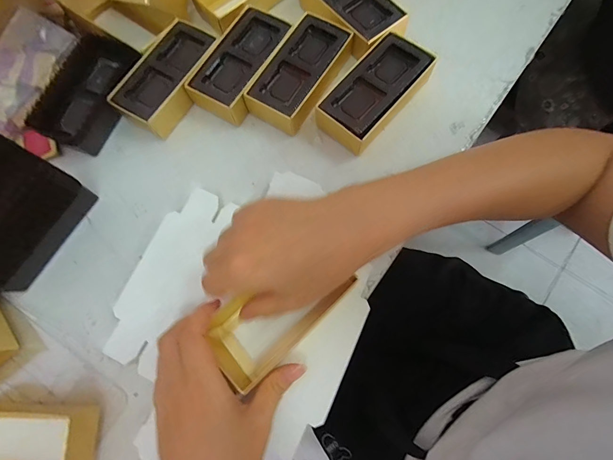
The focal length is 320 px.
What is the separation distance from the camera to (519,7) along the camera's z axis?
0.345m

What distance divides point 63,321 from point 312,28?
362 millimetres

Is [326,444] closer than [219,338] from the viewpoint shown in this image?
No

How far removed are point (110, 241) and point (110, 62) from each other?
0.617 feet

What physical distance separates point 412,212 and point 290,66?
7.86 inches

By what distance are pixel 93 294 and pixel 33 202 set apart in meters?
0.090

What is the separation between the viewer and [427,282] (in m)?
0.435

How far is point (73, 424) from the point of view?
0.739 ft

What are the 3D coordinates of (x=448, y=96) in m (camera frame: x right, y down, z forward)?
(0.146, -0.137, 0.325)

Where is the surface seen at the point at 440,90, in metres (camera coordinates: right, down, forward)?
(0.138, -0.143, 0.326)

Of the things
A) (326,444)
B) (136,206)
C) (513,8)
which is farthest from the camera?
(326,444)

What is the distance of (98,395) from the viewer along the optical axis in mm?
260

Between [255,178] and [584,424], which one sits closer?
[584,424]

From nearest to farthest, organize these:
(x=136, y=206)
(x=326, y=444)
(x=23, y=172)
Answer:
(x=23, y=172), (x=136, y=206), (x=326, y=444)

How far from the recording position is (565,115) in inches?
20.93

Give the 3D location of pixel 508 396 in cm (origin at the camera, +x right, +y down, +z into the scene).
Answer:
(19.9, 16.4, 31.3)

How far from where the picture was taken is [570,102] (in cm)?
51.8

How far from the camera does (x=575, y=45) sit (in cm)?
51.0

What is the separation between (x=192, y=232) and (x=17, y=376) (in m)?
0.188

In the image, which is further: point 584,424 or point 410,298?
point 410,298

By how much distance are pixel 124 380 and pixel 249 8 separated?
37.3 cm

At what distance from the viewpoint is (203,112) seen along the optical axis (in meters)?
0.332

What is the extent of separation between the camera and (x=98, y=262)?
0.296m
